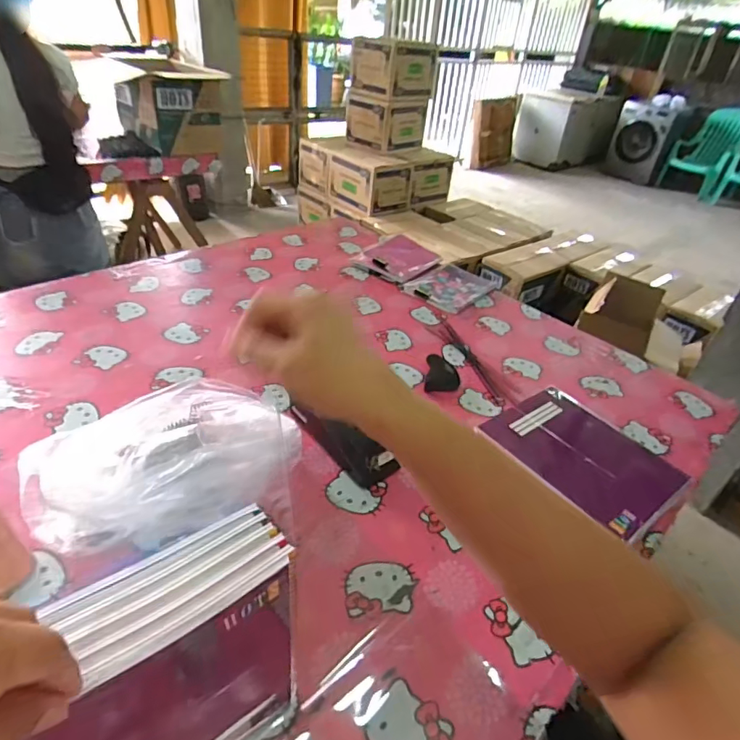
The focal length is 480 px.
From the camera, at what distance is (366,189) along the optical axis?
2752 mm

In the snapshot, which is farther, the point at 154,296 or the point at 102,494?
the point at 154,296

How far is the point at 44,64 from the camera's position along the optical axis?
1388mm

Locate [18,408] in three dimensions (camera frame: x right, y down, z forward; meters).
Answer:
(-0.560, 0.061, 0.763)

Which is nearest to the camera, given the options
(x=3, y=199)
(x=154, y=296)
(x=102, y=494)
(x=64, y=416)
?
(x=102, y=494)

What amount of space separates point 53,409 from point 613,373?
1038 mm

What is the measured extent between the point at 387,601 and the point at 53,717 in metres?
0.434

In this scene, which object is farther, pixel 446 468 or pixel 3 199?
pixel 3 199

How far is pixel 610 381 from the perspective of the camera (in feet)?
3.164

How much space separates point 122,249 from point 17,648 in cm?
234.5

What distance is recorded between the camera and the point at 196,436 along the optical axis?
24.06 inches

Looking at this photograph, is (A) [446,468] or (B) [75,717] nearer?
(A) [446,468]

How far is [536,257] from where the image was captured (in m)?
2.467

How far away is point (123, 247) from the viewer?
2.171 metres

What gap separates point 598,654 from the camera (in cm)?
27.2

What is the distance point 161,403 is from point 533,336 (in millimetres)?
793

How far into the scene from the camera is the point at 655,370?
1.004 meters

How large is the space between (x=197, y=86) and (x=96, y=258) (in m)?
0.764

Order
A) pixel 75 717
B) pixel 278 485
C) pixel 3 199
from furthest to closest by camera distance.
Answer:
1. pixel 3 199
2. pixel 278 485
3. pixel 75 717

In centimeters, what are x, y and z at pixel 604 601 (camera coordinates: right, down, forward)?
(13.4, 13.2, 27.3)

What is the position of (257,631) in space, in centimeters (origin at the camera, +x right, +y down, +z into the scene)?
(-12.0, 27.8, 51.0)

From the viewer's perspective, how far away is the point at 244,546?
13.62 inches

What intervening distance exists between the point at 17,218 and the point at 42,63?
1.504ft
